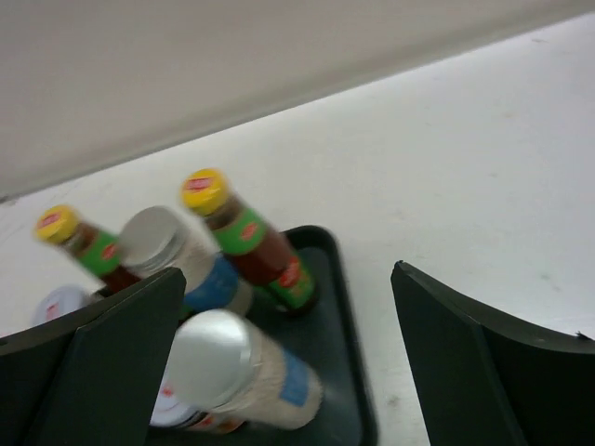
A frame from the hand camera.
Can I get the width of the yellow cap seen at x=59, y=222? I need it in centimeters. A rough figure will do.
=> roughly 3 cm
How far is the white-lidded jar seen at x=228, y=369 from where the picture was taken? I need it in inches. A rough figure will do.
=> roughly 8 in
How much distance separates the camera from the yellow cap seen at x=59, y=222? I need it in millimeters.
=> roughly 279 mm
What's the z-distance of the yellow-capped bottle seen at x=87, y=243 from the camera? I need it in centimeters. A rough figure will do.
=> roughly 30 cm
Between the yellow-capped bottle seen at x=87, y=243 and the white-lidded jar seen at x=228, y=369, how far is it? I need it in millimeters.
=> roughly 174 mm
